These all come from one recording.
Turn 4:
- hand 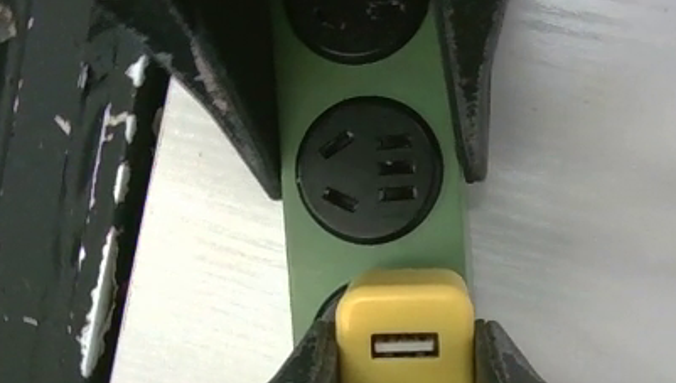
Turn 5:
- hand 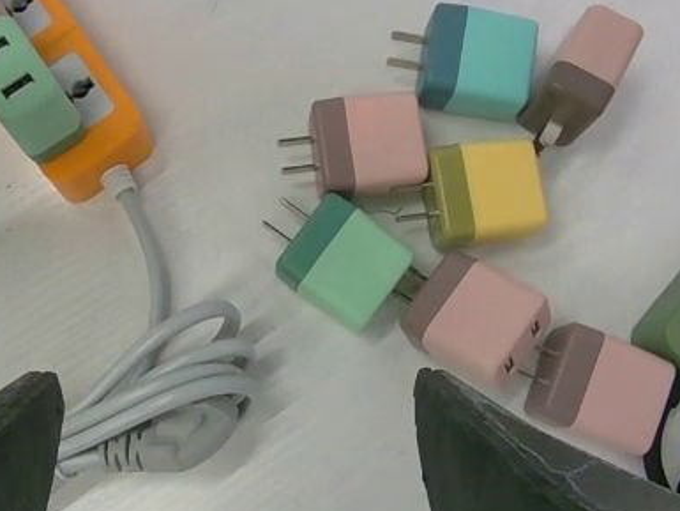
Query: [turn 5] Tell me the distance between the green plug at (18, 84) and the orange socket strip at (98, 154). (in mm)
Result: 49
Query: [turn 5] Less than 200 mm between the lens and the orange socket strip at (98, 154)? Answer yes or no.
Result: No
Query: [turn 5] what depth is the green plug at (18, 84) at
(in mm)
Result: 271
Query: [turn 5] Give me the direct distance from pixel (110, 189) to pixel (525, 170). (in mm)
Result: 178
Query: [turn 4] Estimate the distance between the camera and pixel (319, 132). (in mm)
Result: 184
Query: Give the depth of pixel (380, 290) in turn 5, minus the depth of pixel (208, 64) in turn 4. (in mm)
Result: 157
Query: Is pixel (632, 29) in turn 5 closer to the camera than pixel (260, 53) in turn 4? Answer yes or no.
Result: No
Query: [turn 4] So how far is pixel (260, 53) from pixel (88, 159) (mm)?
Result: 79
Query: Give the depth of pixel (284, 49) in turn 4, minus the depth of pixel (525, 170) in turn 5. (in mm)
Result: -142
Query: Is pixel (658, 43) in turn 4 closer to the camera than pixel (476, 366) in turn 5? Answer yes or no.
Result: Yes
